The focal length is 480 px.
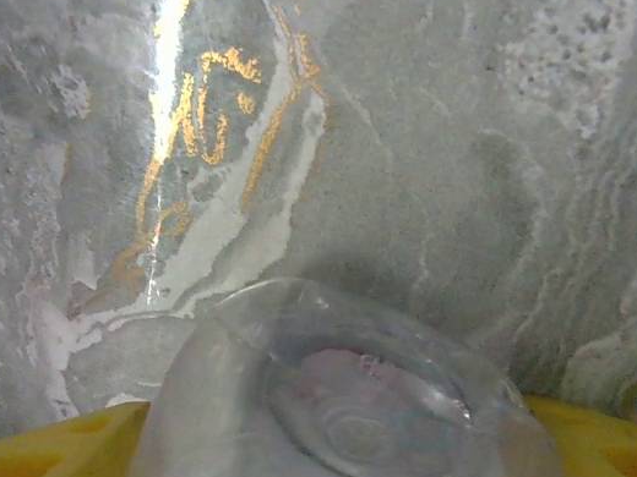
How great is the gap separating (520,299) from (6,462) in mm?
85

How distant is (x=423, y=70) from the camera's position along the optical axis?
2.70 inches

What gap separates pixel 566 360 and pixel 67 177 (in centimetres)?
10.0

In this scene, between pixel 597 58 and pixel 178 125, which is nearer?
pixel 597 58

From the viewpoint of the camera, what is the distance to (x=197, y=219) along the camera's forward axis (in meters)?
0.091

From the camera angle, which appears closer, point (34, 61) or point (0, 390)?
point (34, 61)

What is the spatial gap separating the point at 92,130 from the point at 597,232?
8.8cm

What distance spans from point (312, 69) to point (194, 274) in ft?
0.157

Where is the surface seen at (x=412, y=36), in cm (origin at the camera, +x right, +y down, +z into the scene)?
(1.3, -2.8, 6.7)

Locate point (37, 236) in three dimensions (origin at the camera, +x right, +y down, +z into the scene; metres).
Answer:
(-0.062, 0.000, 0.104)

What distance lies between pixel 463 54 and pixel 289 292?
0.046 meters

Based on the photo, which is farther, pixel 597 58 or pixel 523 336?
pixel 523 336

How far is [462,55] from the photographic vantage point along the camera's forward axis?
0.218ft

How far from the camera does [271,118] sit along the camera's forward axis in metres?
0.078

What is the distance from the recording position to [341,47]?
70 millimetres

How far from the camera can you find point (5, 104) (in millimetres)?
91

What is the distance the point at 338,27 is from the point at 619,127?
0.136ft

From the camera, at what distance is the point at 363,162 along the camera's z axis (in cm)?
7.7

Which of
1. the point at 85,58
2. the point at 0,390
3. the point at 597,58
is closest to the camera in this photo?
the point at 597,58

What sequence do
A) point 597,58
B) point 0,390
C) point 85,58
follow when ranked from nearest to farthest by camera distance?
point 597,58
point 85,58
point 0,390

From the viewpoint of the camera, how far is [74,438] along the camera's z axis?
0.245ft

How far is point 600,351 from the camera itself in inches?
3.16

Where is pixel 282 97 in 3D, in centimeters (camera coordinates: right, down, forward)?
(-0.6, -2.2, 7.6)
